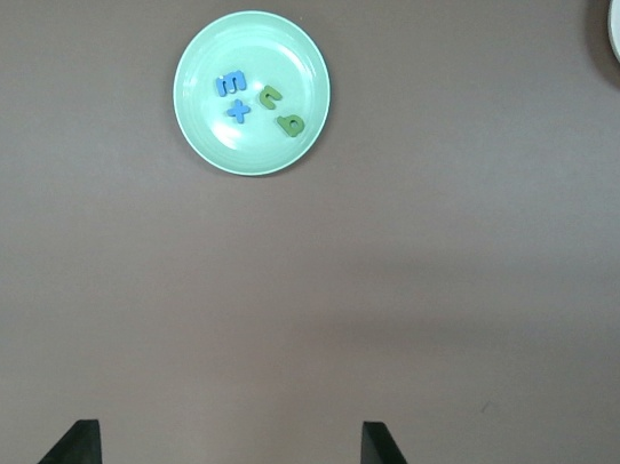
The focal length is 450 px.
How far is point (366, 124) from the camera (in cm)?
58.6
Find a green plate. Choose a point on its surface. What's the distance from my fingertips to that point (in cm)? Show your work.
Where the fingertips would meet: pixel (230, 446), depth ≈ 16.4 cm
Green plate: pixel (198, 109), depth ≈ 58.3 cm
Forward = object depth - fingertip depth = 58.3 - 16.4 = 41.9 cm
Right of the fingertips ≈ -6.9 cm
Down from the fingertips ≈ -28.7 cm
Total distance = sqrt(forward^2 + right^2 + down^2) = sqrt(41.9^2 + (-6.9)^2 + (-28.7)^2) = 51.3 cm
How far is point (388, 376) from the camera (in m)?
0.645
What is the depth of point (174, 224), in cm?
61.9
